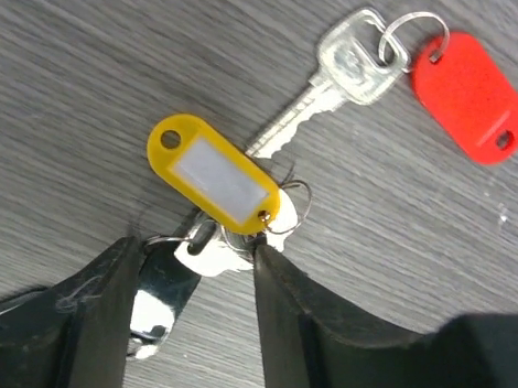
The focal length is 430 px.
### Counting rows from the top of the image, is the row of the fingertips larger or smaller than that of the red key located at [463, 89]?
Larger.

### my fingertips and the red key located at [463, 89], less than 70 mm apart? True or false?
False.

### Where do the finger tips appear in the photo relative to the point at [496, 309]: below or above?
Above.

